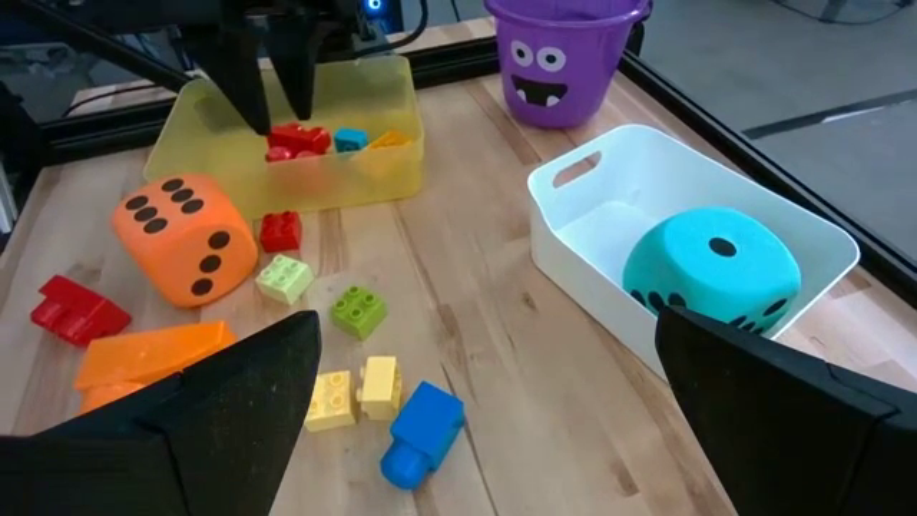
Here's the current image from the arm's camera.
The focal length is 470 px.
If image x increased to the left instead, would the x of the blue block at (x=427, y=423) minus the x of the teal die at (x=711, y=264) be negative or positive?
Options: positive | negative
positive

Which direction should a lid resting on the teal die at (x=711, y=264) be shifted in the image to cover the green block at (x=358, y=310) instead, right or left?
Options: right | left
left

Which direction, right or left, in the camera's frame, would you tell someone to slide the green block at (x=358, y=310) so it sits level with the gripper side to side?
Options: right | left
right

